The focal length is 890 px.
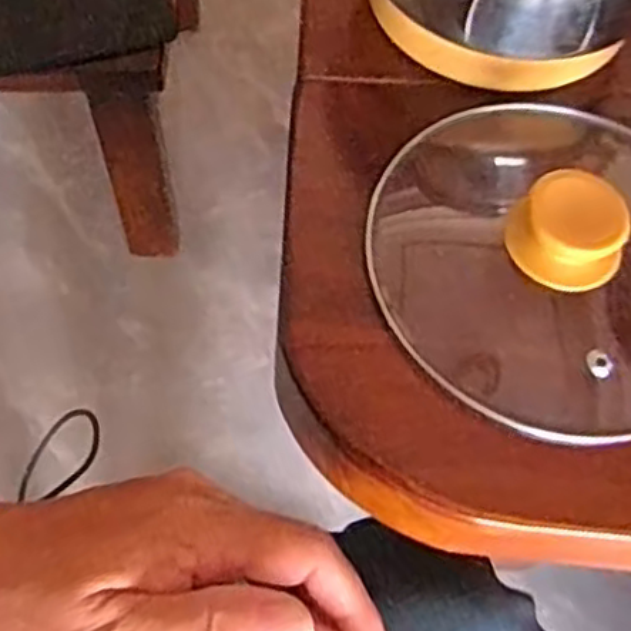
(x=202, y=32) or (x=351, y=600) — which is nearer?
(x=351, y=600)

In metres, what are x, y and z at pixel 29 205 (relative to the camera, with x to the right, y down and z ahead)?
(-0.386, -0.146, 1.155)

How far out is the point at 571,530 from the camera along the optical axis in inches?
14.15

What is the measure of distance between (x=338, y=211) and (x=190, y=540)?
0.167 m

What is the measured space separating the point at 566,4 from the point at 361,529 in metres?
0.306

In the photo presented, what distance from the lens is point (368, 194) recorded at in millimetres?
399

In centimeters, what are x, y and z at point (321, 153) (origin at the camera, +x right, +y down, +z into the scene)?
(0.3, -7.6, 41.2)

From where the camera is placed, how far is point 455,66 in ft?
1.384

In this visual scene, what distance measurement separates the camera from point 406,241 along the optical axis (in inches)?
17.82

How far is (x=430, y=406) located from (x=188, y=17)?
3.436 ft

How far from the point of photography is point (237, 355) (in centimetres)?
110.8

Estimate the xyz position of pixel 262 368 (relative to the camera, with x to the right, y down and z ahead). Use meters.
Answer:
(-0.066, 0.060, 1.100)

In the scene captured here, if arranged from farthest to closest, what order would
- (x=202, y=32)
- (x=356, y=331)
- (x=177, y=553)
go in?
(x=202, y=32), (x=356, y=331), (x=177, y=553)

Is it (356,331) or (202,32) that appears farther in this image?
(202,32)

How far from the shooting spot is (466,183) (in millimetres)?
441

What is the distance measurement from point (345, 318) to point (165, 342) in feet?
2.498

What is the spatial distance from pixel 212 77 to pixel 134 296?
1.192ft

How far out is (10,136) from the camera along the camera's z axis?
1175 millimetres

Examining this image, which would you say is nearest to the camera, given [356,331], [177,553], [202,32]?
[177,553]

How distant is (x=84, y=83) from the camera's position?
2.520 feet

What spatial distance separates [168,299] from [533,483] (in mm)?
814

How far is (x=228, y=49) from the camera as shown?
4.212 ft
